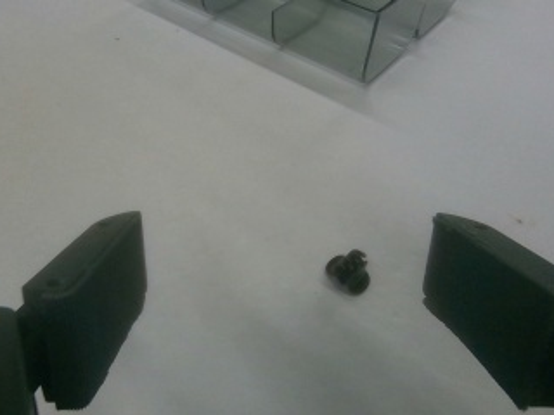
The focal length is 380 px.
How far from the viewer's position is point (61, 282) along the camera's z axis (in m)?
0.063

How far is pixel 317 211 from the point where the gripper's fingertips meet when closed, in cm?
5.6

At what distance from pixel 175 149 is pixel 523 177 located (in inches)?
6.45

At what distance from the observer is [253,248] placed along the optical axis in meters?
0.154

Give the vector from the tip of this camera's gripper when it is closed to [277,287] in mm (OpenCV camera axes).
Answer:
(-1, 22, 32)

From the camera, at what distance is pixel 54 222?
6.16 inches

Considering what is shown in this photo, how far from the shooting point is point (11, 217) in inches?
6.19

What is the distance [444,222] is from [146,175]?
13.1 cm

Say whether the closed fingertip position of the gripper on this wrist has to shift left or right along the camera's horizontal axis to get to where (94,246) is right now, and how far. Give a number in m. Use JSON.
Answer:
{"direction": "left", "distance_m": 0.038}

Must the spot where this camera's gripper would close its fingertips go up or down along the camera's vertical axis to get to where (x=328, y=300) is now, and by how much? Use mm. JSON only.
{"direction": "down", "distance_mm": 26}

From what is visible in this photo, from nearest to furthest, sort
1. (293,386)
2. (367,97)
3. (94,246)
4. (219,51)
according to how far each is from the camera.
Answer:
(94,246) → (293,386) → (367,97) → (219,51)

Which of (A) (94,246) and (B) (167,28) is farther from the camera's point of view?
(B) (167,28)

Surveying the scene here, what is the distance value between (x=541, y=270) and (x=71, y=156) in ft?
0.614

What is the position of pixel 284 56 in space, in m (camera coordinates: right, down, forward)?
(0.004, -0.092, 0.229)

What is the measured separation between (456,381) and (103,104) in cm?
20.7

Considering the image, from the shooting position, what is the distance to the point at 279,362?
5.10 inches

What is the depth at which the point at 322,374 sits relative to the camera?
0.128 meters

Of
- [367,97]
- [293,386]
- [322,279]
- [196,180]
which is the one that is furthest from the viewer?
[367,97]

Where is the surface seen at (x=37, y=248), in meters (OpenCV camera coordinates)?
(-0.100, 0.017, 0.149)

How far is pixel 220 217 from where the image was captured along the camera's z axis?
16.2 cm

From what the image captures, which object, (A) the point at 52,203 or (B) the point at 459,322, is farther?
(A) the point at 52,203

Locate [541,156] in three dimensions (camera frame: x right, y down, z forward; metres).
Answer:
(0.126, -0.024, 0.188)

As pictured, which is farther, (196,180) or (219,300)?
(196,180)

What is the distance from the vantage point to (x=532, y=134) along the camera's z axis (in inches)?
7.77

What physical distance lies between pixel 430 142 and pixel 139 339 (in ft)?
0.524

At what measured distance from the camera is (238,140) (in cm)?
18.8
